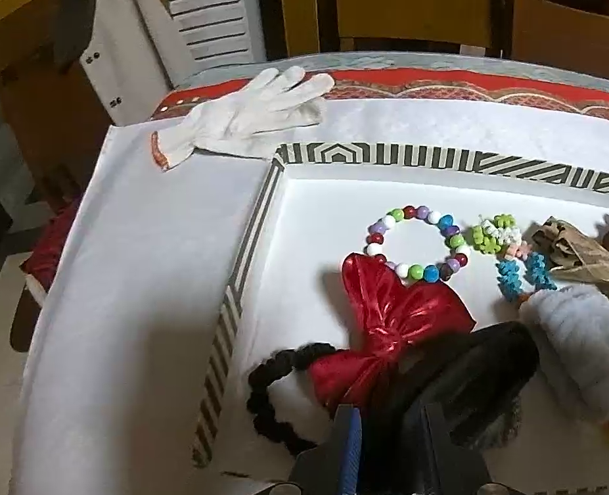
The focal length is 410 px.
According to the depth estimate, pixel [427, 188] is 11.7 in from the camera.
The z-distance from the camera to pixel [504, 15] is 26.6 in.
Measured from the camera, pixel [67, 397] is 9.4 in away.
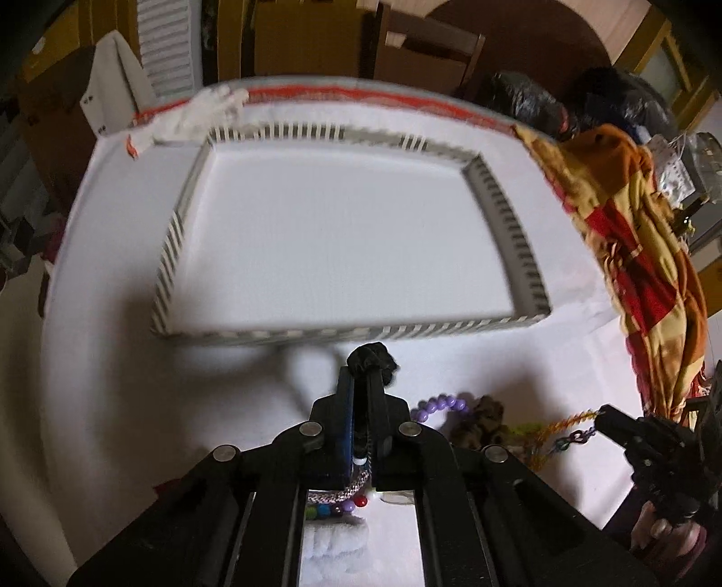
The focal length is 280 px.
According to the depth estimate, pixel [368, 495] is 6.4 in from the camera.
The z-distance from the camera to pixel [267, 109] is 12.2 in.
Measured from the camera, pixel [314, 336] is 6.8 in away.
